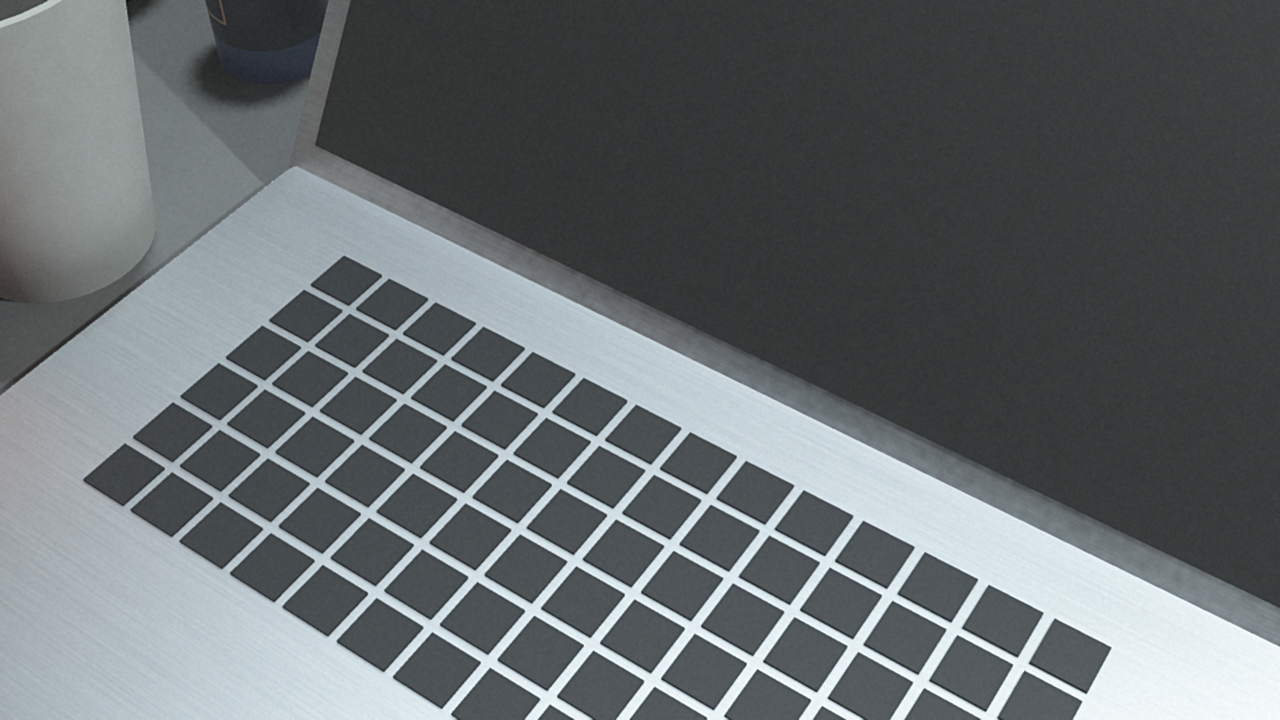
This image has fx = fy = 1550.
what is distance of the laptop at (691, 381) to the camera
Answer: Approximately 465 millimeters.
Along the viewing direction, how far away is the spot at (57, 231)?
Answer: 480 millimeters from the camera.
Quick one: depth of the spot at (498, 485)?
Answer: I'd say 437 millimeters.
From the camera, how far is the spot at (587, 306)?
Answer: Approximately 486 millimeters.
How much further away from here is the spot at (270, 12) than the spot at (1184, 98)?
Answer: Around 167 millimeters deeper.
